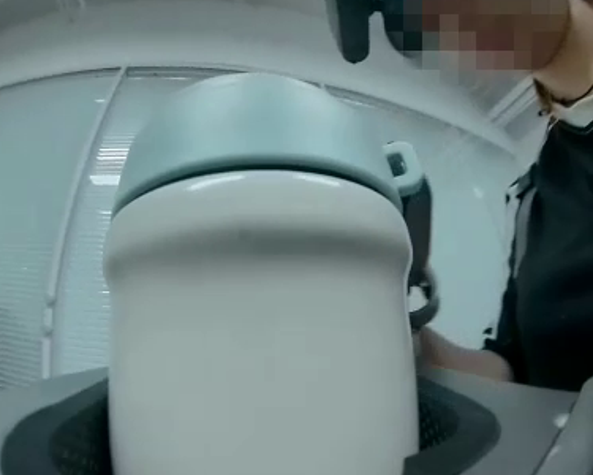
Seen from the camera, the spot at [45, 209] lies at a depth of 22.5in.
The spot at [355, 97] appears at a camera distance of 51.9in.
The Euclidean distance from the spot at [45, 209] to the spot at [329, 364] measures 40.9in.
